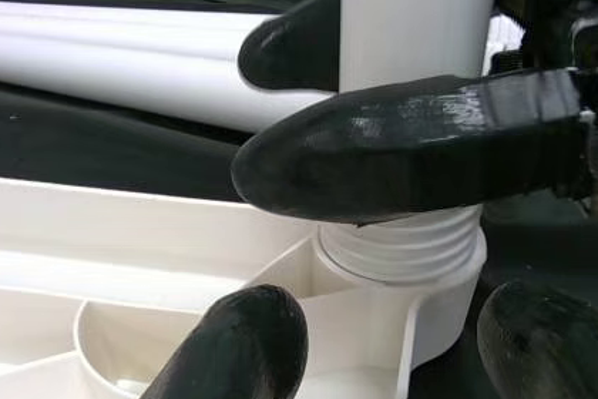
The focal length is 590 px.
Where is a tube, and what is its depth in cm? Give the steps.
Location: (202, 90)
Edges: (98, 100), (108, 48)
Size in pixels = √((108 - 98)² + (100 - 48)²) = 53 px
True size ≈ 2.9 cm
Distance from the camera = focal length · true size / size in pixels = 590 · 2.9 / 53 = 32.3 cm
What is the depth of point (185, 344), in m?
0.077
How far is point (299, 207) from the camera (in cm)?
12.1
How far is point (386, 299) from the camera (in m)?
0.175
